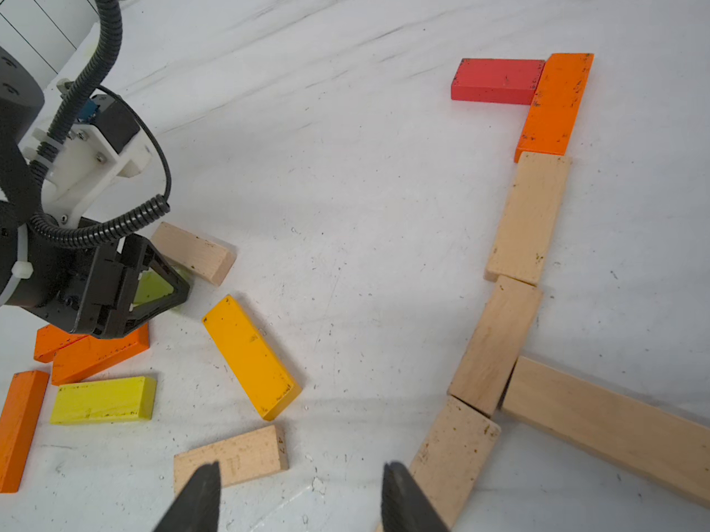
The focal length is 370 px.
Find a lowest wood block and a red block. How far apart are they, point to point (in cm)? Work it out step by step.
Lowest wood block: pixel (675, 452), depth ≈ 16.8 cm
Red block: pixel (500, 81), depth ≈ 28.9 cm
Difference across the image ≈ 21.3 cm
Depth difference = 28.9 - 16.8 = 12.1 cm
Straight-line distance = √(difference across the image² + depth difference²) = √(21.3² + 12.1²) = 24.5 cm
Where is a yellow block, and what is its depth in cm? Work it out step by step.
Location: (267, 382)
Edge pixels: (232, 370), (267, 344)
Span in the image = √((267 - 232)² + (370 - 344)²) = 44 px
Real span ≈ 3.0 cm
Distance = focal length · real span / span in the image = 370 · 3.0 / 44 = 25.2 cm
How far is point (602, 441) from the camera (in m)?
0.178
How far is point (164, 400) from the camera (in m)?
0.287
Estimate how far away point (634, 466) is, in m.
0.171
